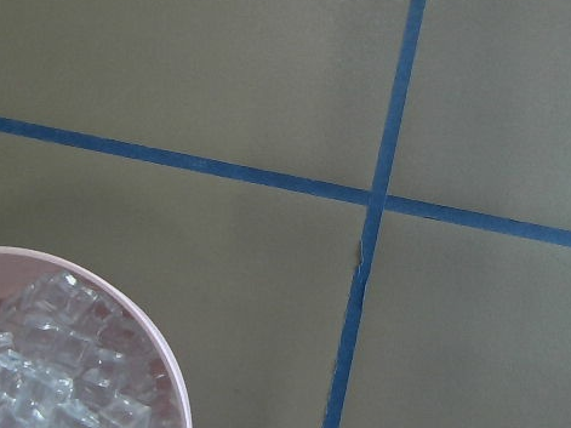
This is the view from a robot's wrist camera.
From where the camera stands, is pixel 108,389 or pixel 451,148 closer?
Pixel 108,389 is in front.
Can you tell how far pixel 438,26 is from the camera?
Maybe 38.0 cm.
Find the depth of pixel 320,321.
About 36.1 cm from the camera.
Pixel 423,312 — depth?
It's about 35.8 cm away.
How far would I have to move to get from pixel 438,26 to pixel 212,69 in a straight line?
approx 15.6 cm
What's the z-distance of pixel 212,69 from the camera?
Pixel 212,69 sits about 38.6 cm away.
